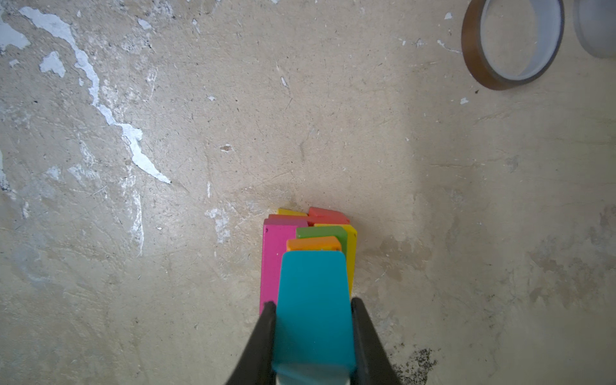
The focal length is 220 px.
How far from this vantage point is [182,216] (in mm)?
184

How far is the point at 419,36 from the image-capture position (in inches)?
7.62

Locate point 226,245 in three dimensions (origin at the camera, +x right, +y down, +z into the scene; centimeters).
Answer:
(-7.2, 4.5, 19.3)

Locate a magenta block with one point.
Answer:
(277,266)

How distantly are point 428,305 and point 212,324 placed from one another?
0.223 metres

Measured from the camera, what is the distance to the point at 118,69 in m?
0.162

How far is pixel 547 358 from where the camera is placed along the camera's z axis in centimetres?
27.7

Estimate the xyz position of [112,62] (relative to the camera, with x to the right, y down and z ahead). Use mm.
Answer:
(-145, -90, 161)

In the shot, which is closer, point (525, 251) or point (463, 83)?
point (463, 83)

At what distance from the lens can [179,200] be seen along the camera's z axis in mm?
181

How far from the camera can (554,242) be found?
9.90 inches

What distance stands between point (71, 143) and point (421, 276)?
1.078 feet

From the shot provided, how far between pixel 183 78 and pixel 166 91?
0.054ft

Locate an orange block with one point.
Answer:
(313, 243)

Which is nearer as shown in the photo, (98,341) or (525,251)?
(98,341)

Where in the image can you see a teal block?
[313,277]

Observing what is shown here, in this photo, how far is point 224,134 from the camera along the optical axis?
0.180 meters

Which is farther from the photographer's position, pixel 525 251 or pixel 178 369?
pixel 525 251

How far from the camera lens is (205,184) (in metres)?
0.183

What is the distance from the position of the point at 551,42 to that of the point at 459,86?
0.288ft
